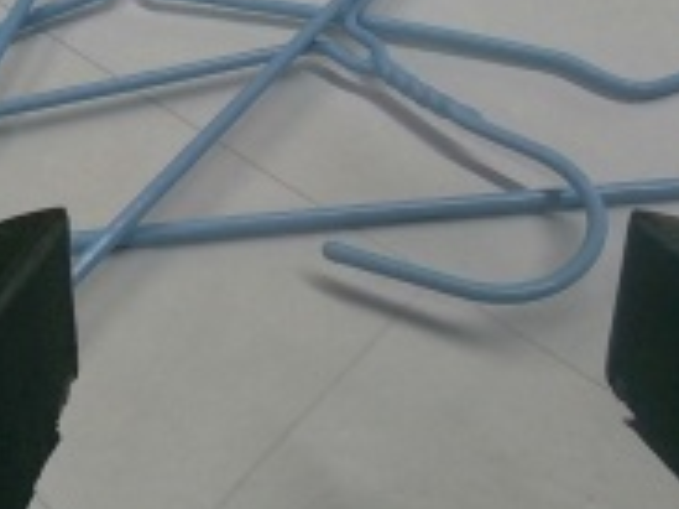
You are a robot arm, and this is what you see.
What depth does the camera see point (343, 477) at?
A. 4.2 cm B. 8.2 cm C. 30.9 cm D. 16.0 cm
D.
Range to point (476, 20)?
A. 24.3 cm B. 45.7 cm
A.
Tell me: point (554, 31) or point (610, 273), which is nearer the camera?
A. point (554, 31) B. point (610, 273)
B.
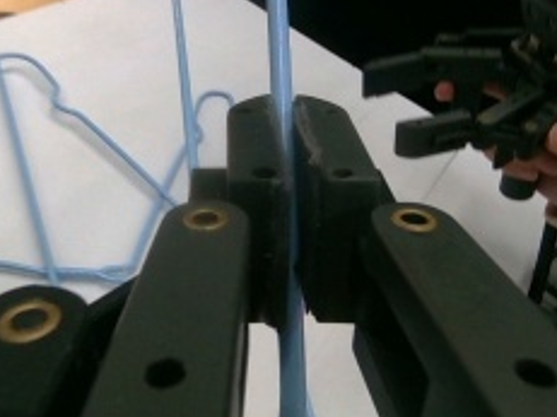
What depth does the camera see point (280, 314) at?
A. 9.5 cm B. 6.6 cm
A.
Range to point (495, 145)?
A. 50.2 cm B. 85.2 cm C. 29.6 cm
C.
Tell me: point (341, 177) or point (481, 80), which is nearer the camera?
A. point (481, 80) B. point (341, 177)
B.
